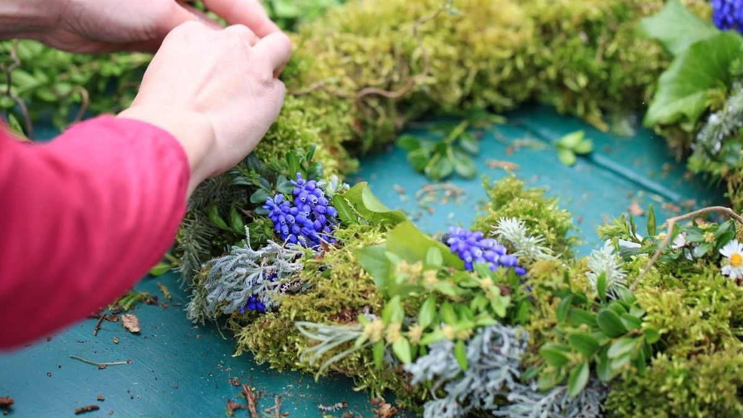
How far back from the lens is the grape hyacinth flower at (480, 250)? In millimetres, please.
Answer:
529 millimetres
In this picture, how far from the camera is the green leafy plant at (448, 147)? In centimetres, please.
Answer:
78.1 centimetres
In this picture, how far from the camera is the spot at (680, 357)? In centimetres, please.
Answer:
50.7 centimetres
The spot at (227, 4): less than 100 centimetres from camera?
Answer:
Yes
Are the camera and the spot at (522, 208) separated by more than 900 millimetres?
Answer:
No
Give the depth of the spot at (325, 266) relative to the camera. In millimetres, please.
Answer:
573 millimetres
